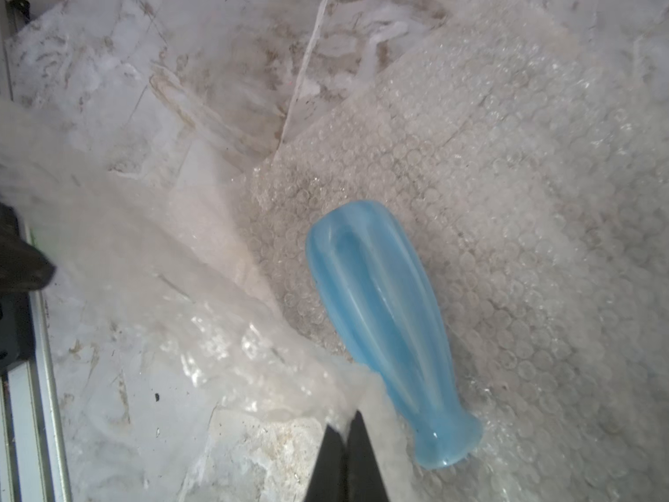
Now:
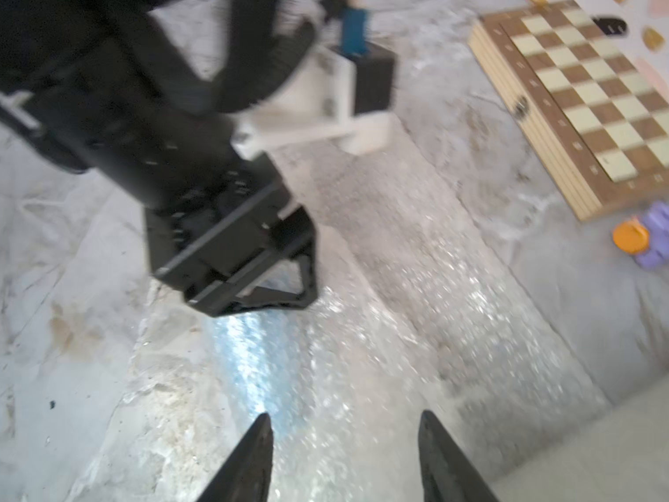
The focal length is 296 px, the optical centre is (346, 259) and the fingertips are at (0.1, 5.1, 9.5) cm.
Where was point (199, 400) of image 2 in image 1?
[296, 413]
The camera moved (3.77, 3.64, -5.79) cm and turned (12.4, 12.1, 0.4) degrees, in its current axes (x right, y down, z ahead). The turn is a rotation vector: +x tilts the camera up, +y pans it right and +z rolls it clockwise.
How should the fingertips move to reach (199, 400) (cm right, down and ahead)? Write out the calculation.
Match in image 1: (296, 413)
Lens distortion: small
Corrected for the turn = (296, 413) rotated by (-12.4, -12.1, -0.4) degrees = (215, 522)
Parallax in y = 522 - 400 = 122 px
Pixels from centre = 522 - 259 = 263 px
Depth = (focal length · move down - pixels from centre · move ahead) / parallax = (296 · 3.64 - 263 · (-5.79)) / 122 = (1077.44 - (-1522.77)) / 122 = 2600.21 / 122 = 21.3 cm
Right of the camera ≈ -10.6 cm
Down from the camera ≈ 9.5 cm
Offset = (right, down, depth) - fingertips = (-10.6, 9.5, 21.3) - (0.1, 5.1, 9.5) = (-10.7, 4.4, 11.8) cm
Would closing now pinch that exact spot? no
